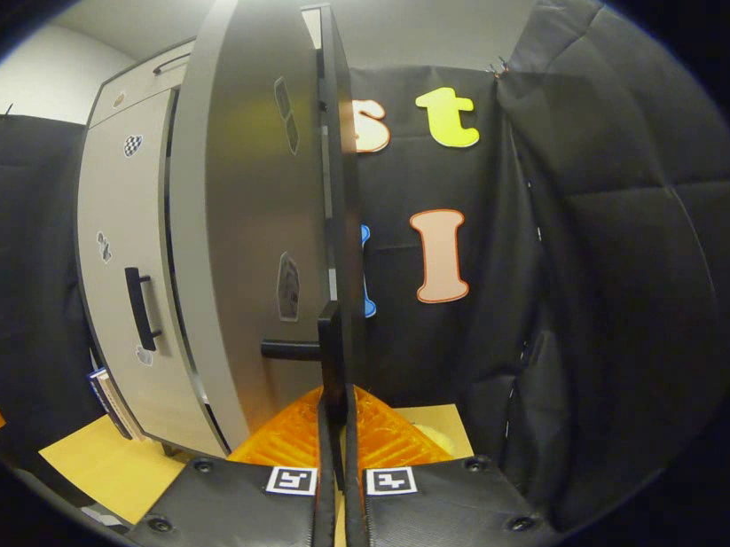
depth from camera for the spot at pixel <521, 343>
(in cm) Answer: about 82.3 centimeters
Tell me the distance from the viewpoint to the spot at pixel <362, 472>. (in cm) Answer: about 6.5 centimeters
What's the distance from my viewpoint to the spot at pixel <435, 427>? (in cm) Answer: about 72.6 centimeters
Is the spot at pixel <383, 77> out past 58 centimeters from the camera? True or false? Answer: true
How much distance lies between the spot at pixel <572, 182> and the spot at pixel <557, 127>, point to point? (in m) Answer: about 0.163 meters
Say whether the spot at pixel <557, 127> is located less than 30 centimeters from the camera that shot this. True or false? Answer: false
